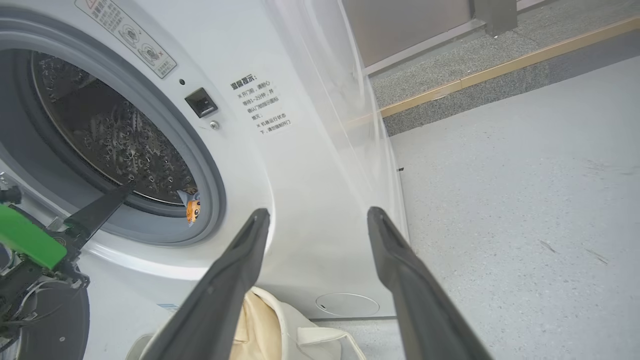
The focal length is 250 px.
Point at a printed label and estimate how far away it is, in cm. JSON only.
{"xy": [256, 90], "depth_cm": 18.6}
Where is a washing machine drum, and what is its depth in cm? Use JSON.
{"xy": [96, 134], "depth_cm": 49.2}
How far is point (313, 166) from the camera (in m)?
0.23
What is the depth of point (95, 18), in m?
0.18
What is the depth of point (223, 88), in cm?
18.8
